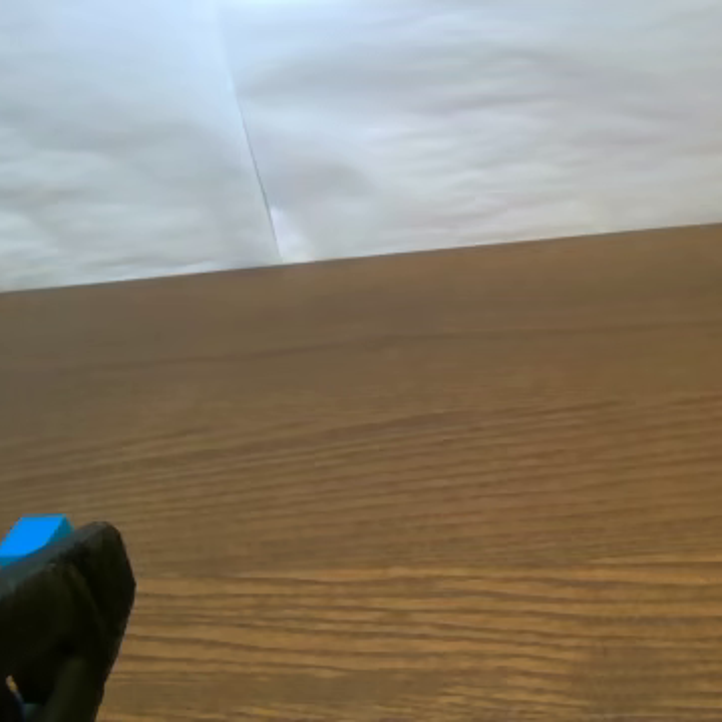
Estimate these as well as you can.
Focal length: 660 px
Counting only the direction the gripper points, the small blue block at [35, 530] is ahead of the jaw tips by 7.1 inches.
The left/right displacement of the small blue block at [35, 530] relative to the tool tip is 8.4 inches to the left.
